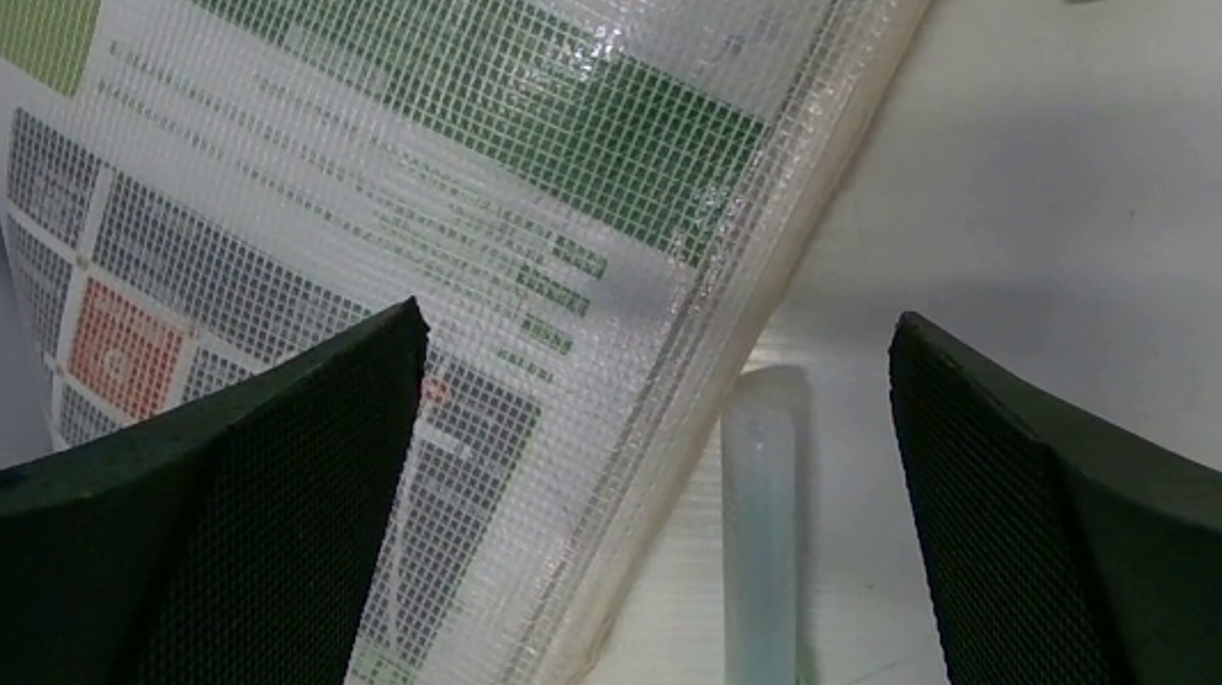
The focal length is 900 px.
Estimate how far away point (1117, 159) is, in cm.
19.5
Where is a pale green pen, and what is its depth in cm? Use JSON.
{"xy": [764, 560], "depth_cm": 21.2}
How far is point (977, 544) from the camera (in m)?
0.103
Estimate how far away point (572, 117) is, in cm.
20.6
